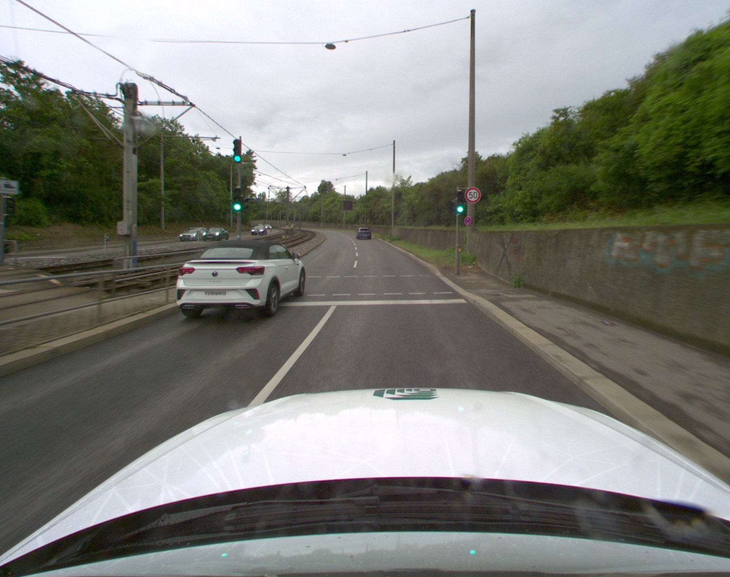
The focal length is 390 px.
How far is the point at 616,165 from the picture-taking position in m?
8.20

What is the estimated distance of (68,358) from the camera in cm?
572

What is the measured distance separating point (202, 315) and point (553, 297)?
289 inches

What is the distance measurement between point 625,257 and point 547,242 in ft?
10.9

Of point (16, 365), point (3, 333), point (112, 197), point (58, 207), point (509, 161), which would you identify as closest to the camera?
point (16, 365)

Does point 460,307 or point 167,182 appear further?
point 167,182

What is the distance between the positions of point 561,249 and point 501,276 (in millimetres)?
4367

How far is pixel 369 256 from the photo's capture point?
23.5 m

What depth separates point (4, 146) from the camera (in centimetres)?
2826

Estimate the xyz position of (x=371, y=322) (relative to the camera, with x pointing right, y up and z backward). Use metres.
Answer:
(0.17, -0.59, -7.19)

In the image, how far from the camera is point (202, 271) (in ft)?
21.9

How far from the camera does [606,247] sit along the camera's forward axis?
6725mm

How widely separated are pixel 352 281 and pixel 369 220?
2633 inches

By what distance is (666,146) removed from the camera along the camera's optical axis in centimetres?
644

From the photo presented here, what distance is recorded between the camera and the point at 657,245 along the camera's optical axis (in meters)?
5.41

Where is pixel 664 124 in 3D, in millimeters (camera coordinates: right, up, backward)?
(5642, 3018, -6460)

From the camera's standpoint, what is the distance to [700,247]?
15.2 ft

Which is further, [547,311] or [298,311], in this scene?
[298,311]

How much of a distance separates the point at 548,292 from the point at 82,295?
10.8 meters

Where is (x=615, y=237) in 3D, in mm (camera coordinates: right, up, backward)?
(4495, 880, -6483)

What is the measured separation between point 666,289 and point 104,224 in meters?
42.7

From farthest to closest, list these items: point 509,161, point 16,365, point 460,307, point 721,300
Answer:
point 509,161 > point 460,307 > point 16,365 > point 721,300

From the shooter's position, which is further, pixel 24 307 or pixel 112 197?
pixel 112 197
